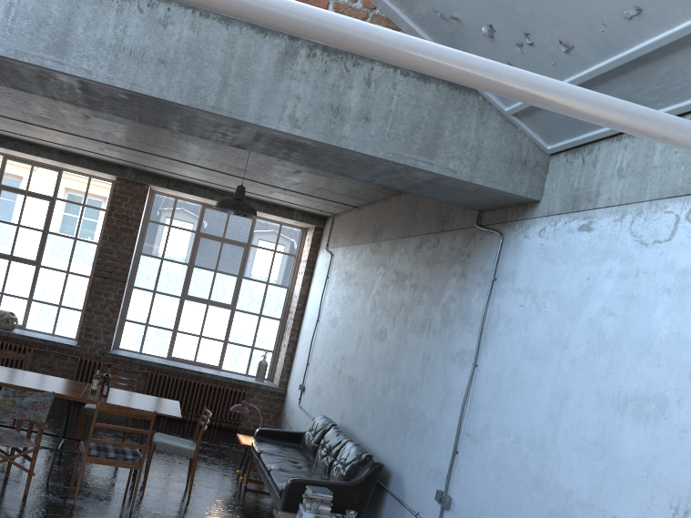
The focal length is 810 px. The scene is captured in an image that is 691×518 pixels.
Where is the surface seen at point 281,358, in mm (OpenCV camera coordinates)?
(-1130, 1759, 14222)

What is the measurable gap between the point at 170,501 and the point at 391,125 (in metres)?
4.80

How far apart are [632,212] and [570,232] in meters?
0.69

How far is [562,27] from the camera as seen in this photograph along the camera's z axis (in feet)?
15.1

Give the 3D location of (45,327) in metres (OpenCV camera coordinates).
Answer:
(-5.20, 1.18, 13.78)

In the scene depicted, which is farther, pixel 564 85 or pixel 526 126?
pixel 526 126

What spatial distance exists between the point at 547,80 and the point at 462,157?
334 cm

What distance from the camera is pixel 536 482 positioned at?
16.6ft

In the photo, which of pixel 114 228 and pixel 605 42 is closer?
pixel 605 42

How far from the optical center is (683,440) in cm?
386

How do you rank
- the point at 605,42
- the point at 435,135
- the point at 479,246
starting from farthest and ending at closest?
1. the point at 479,246
2. the point at 435,135
3. the point at 605,42

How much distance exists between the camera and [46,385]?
8245mm

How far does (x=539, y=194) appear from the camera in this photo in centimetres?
598

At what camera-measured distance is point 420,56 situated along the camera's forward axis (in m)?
2.43

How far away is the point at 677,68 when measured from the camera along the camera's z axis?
4243 millimetres

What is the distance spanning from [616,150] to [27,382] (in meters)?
6.11

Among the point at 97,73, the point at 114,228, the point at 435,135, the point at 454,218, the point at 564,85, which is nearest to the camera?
the point at 564,85

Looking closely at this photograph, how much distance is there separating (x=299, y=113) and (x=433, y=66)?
127 inches

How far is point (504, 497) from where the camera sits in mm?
5405

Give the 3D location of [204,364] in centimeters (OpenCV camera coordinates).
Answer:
(-253, 190, 1437)

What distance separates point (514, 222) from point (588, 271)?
52.1 inches

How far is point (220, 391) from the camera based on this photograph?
1346cm

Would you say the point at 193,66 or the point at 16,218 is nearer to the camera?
the point at 193,66
